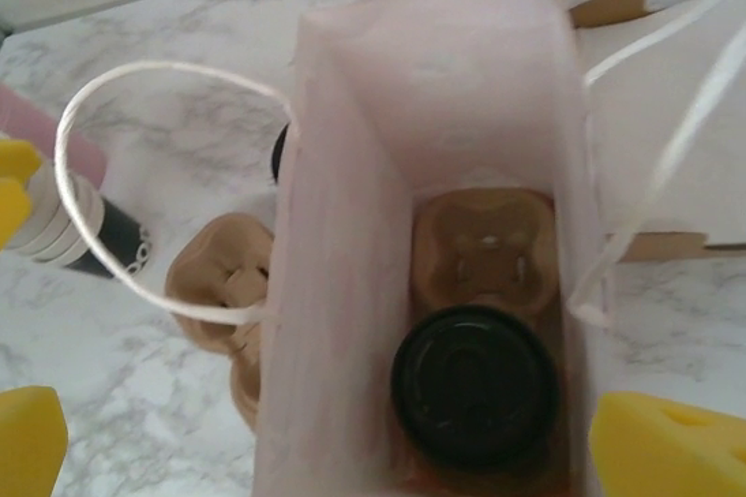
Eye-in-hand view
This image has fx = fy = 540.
[request] If I nudge the cardboard carrier horizontally to decrease its separation from the gripper, does it move right or left?
A: right
B: left
[reply] B
[request] If you crop this photo from the top edge downward, is the cardboard carrier the last of the two to be cut away, compared with the takeout coffee?
A: yes
B: no
[reply] B
